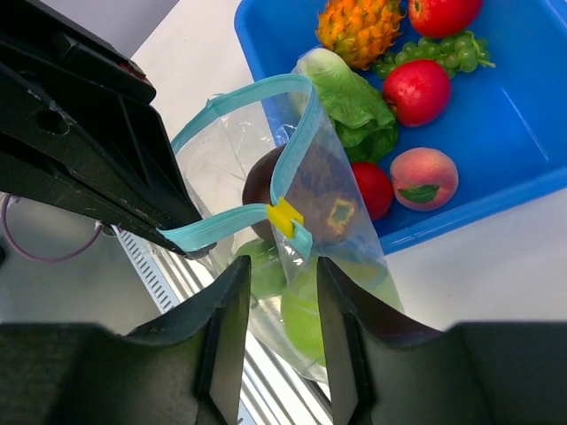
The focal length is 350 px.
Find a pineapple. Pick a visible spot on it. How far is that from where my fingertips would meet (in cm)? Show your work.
Where the fingertips would meet: pixel (282, 261), depth ≈ 14.9 cm
Pineapple: pixel (357, 28), depth ≈ 43.3 cm
Forward = object depth - fingertip depth = 43.3 - 14.9 = 28.4 cm
Right of the fingertips ≈ 9.0 cm
Down from the fingertips ≈ -25.5 cm
Straight-line distance = sqrt(forward^2 + right^2 + down^2) = sqrt(28.4^2 + 9.0^2 + (-25.5)^2) = 39.2 cm
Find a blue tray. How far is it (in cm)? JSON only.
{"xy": [500, 128], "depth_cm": 42.7}
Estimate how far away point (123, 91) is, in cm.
16.2
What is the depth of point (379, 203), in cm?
41.0
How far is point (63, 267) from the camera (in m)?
0.68
